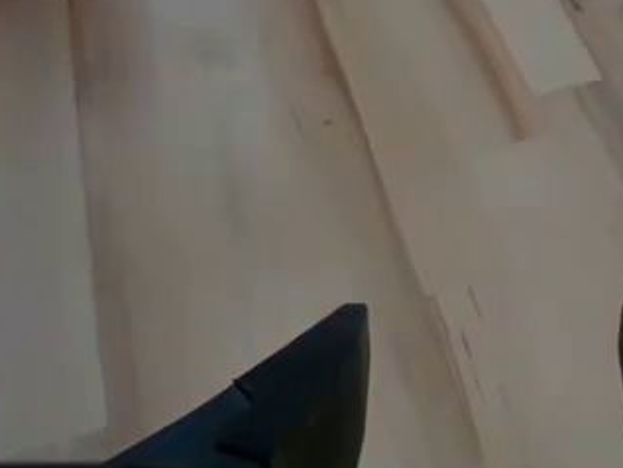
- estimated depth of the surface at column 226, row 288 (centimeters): 29.9
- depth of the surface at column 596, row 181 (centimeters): 30.0
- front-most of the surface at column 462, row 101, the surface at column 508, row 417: surface at column 508, row 417
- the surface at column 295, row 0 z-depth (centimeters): 37.9
